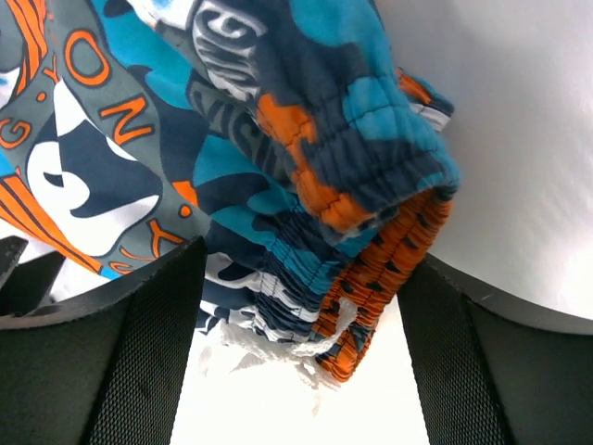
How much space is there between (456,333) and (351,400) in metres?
0.156

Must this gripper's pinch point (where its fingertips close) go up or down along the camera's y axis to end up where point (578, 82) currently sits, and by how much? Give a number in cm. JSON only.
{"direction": "up", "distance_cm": 6.2}

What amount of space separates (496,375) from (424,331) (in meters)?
0.044

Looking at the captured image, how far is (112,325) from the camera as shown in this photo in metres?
0.082

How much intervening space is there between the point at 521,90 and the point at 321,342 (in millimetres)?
113

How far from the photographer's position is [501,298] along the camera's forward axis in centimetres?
8.5

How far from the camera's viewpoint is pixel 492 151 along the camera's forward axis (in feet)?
0.455

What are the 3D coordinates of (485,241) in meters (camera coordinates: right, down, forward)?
(0.075, 0.007, 0.151)

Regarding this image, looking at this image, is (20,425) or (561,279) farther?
(561,279)

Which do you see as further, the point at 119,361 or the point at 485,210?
the point at 485,210

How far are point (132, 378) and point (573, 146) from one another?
0.153 meters

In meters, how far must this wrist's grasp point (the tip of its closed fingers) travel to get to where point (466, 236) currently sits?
0.071

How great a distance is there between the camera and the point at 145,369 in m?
0.097

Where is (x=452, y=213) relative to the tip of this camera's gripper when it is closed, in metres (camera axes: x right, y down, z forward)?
(0.064, -0.021, 0.005)

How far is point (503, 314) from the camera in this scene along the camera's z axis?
0.255 feet

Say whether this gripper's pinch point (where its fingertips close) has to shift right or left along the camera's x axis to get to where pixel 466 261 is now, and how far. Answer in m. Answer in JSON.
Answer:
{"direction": "right", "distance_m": 0.072}

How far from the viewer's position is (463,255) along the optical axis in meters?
0.158

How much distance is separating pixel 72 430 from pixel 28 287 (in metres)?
0.255

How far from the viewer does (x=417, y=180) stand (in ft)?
0.286

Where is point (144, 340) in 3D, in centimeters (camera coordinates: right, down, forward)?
(-4.2, 3.1, 9.7)

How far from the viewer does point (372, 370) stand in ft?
0.687

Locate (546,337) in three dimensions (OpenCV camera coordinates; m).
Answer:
(0.041, 0.019, 0.061)

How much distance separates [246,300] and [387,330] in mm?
89

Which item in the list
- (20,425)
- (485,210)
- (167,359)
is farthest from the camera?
(485,210)

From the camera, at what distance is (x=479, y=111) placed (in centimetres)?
13.7

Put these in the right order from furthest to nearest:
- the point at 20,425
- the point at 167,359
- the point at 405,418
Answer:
the point at 405,418 > the point at 167,359 > the point at 20,425

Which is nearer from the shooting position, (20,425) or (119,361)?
(20,425)
